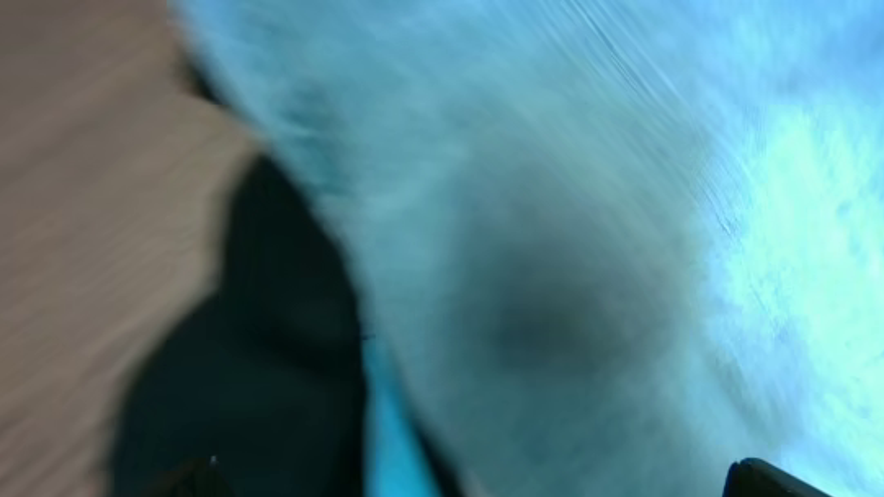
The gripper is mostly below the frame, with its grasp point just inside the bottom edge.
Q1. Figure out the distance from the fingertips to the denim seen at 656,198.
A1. ~9.6 centimetres

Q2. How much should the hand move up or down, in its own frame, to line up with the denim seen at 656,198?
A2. up 3.3 centimetres

